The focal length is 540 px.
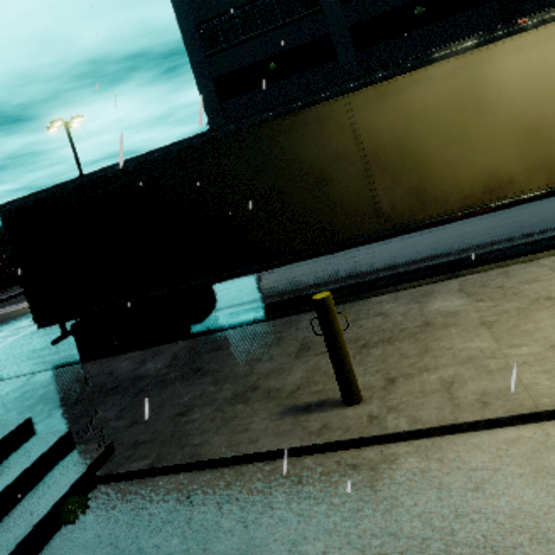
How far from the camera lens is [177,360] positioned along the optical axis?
9.55 metres

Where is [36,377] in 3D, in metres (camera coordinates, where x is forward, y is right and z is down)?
(11.35, -5.23, 2.13)

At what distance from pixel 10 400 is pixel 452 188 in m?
8.91

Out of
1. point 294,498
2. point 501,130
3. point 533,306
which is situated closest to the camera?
point 294,498

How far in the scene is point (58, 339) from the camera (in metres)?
11.8

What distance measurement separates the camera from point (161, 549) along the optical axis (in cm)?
455

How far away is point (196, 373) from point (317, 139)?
456 centimetres

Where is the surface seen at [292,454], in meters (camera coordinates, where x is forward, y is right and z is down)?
(5.45, 0.11, 1.67)

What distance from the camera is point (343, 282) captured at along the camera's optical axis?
13.2 m

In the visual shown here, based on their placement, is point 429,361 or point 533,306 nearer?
point 429,361

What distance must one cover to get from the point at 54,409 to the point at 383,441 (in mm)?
5800

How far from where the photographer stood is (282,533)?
437 cm

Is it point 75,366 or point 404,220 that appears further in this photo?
point 75,366

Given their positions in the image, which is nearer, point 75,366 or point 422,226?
point 422,226

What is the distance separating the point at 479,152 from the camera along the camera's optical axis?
9234 mm

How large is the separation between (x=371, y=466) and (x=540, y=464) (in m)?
1.27

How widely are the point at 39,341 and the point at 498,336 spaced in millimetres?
15140

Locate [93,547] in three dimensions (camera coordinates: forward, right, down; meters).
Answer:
(4.81, -1.63, 2.34)

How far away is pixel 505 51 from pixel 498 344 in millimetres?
5070

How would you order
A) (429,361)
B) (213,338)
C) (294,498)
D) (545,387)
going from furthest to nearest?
(213,338) → (429,361) → (545,387) → (294,498)

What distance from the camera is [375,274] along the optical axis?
13.1 meters

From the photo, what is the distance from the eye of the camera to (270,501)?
15.8 feet

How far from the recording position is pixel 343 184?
9.70m
